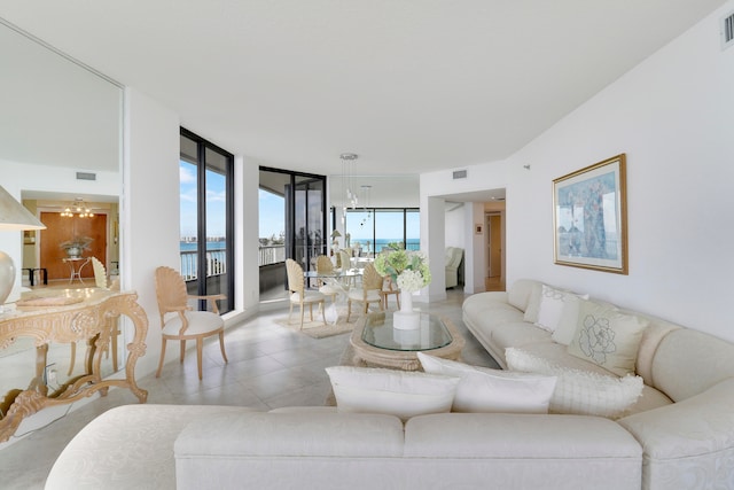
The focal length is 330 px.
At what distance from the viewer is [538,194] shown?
14.1ft

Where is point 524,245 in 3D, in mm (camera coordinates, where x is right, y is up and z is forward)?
(2295, 0, 4754)

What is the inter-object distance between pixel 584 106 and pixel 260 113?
3259 mm

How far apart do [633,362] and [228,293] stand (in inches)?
198

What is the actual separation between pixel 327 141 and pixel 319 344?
270 cm

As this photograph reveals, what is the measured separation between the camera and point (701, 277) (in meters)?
2.00

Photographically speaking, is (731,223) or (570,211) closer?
(731,223)

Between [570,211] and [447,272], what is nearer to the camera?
[570,211]

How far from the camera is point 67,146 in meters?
2.59

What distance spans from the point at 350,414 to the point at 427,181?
6233 mm

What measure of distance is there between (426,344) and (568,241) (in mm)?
2120

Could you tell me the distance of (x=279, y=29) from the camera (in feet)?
6.75

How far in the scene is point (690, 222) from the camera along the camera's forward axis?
2.07 metres

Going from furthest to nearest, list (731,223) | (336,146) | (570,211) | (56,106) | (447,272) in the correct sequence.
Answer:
(447,272) → (336,146) → (570,211) → (56,106) → (731,223)

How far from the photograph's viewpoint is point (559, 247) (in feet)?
12.0

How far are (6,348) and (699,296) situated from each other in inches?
169

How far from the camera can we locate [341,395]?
3.82 feet

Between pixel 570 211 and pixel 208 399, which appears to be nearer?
pixel 208 399

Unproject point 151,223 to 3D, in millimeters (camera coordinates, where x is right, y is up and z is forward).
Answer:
(-2110, 214, 3205)

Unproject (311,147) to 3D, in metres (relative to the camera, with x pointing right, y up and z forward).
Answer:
(-0.82, 1.43, 4.80)

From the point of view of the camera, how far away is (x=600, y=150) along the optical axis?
2.94 m

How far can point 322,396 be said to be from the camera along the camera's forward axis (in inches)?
106

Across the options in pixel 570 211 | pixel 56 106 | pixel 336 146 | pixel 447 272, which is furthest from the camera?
pixel 447 272
